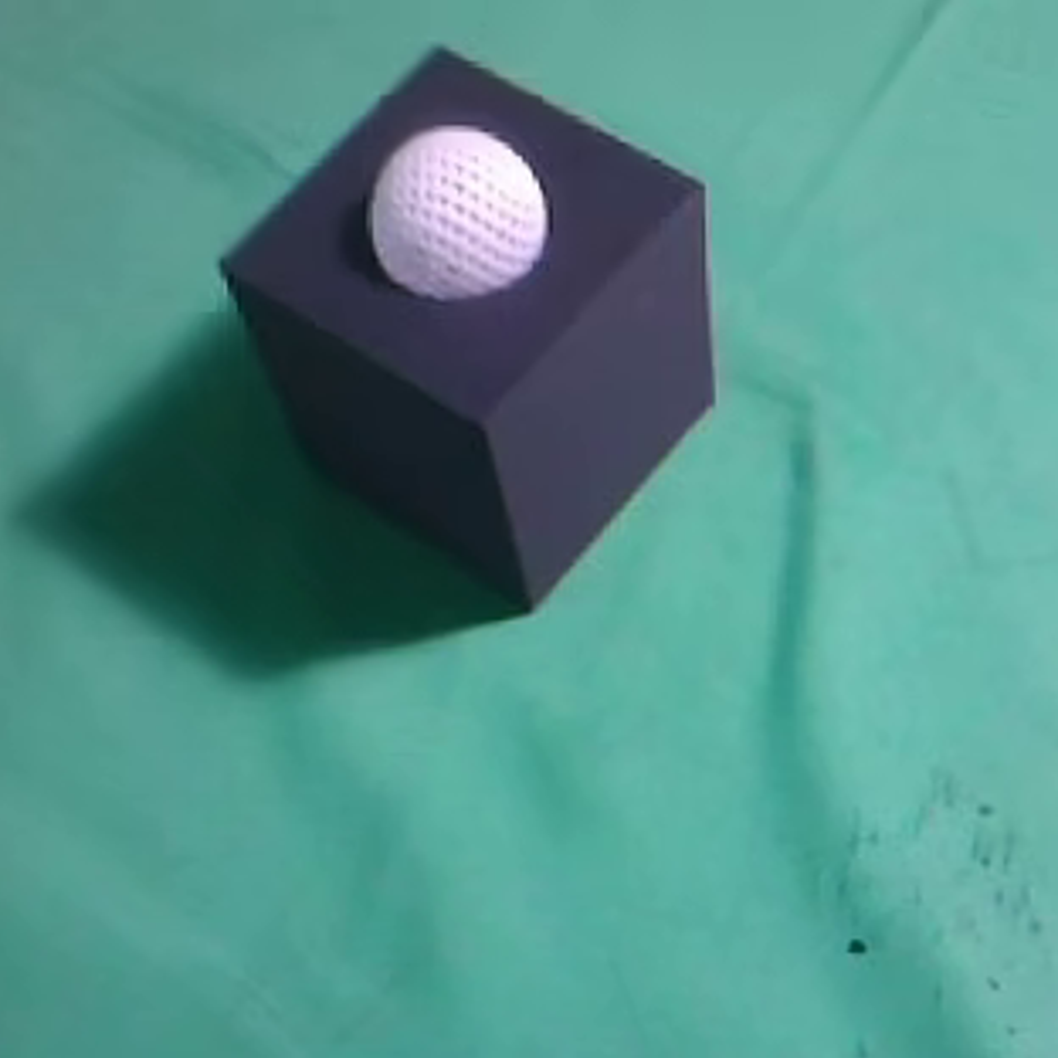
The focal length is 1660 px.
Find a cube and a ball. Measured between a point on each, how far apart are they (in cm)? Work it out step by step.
Cube: at (530, 364), depth ≈ 36.0 cm
Ball: at (459, 215), depth ≈ 36.4 cm
Difference across the image ≈ 3.7 cm
Depth difference = 36.4 − 36.0 = 0.4 cm
Straight-line distance = √(difference across the image² + depth difference²) = √(3.7² + 0.4²) = 3.7 cm
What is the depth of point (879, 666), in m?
0.413
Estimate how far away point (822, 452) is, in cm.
44.2
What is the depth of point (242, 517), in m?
0.451
